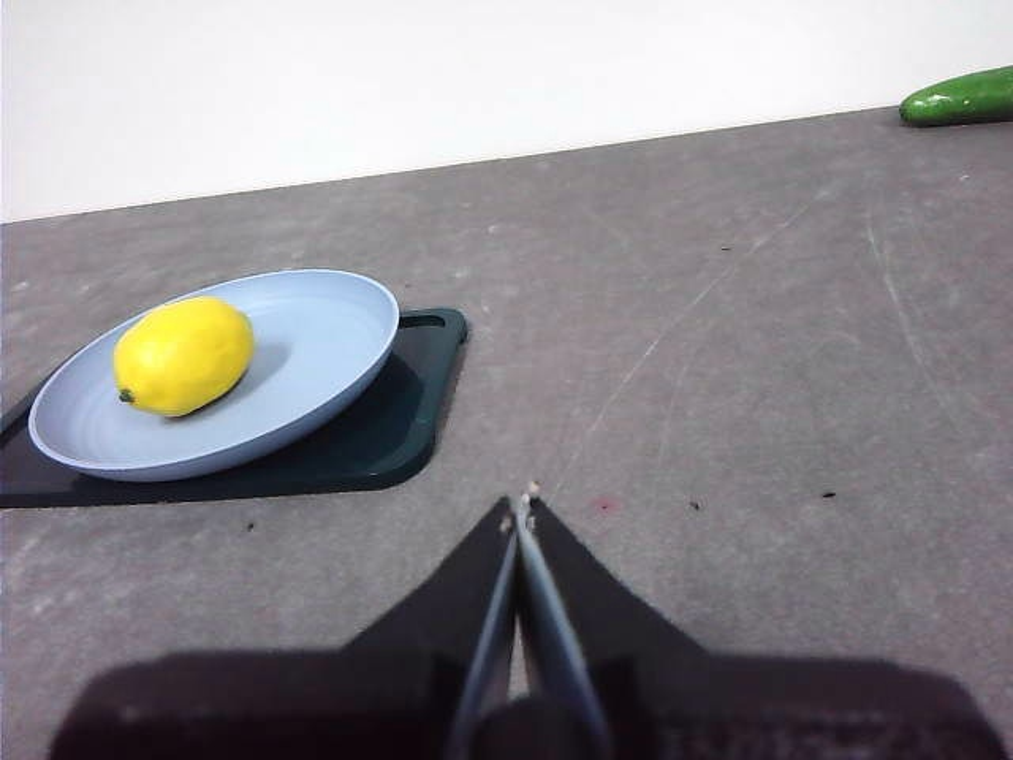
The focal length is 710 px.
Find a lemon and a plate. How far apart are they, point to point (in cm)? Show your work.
Lemon: at (187, 349), depth ≈ 36.4 cm
Plate: at (325, 323), depth ≈ 44.5 cm
Offset across the image ≈ 5.1 cm
Depth offset = 44.5 − 36.4 = 8.1 cm
Distance = √(offset across the image² + depth offset²) = √(5.1² + 8.1²) = 9.6 cm
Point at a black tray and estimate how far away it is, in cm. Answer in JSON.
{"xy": [382, 439], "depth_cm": 34.9}
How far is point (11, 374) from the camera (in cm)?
48.3
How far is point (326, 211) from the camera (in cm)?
68.0
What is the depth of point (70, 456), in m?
0.35
